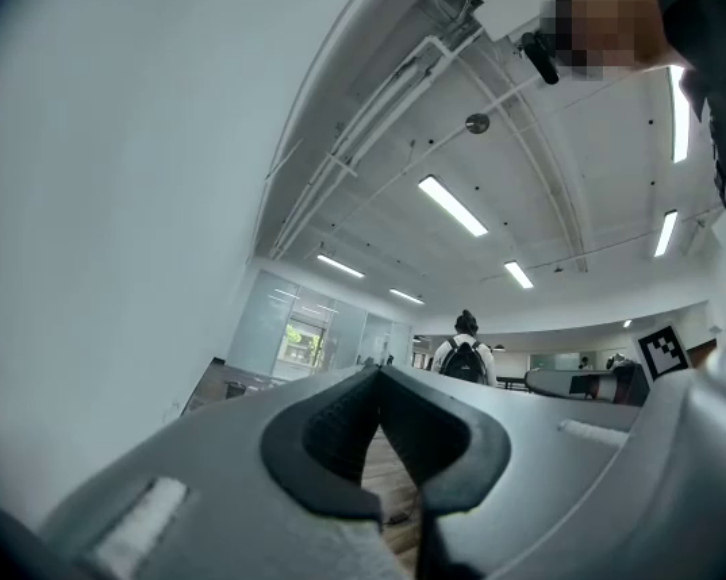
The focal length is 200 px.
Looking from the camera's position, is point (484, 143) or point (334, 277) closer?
point (484, 143)

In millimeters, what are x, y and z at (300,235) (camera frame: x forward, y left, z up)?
(5155, 1660, 1412)

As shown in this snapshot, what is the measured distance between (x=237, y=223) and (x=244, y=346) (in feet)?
12.699

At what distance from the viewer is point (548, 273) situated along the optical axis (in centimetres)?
384.0

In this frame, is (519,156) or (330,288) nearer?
(519,156)

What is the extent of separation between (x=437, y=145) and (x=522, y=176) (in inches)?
61.71

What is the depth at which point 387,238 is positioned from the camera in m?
4.445

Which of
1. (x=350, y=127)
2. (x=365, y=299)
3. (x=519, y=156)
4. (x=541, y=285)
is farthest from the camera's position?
(x=365, y=299)

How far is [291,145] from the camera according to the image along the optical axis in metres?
1.622

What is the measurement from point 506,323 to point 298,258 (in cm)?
559.2

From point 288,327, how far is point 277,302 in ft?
2.218

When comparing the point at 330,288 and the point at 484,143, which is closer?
the point at 484,143

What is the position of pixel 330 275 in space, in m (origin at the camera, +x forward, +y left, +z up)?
(5.555, 0.895, 0.403)

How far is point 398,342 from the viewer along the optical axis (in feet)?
21.282

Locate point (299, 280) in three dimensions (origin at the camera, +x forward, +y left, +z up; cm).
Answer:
(508.1, 161.9, 22.5)

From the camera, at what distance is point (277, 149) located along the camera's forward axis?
110.9 cm

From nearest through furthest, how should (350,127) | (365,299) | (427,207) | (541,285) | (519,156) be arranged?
(350,127) → (519,156) → (427,207) → (541,285) → (365,299)

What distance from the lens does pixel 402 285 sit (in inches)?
265.75

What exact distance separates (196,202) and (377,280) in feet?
19.582

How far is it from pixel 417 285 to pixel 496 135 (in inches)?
207.45

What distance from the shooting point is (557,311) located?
3491 millimetres

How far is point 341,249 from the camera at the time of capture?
5.391 metres

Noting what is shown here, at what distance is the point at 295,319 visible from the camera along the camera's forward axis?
16.196 feet
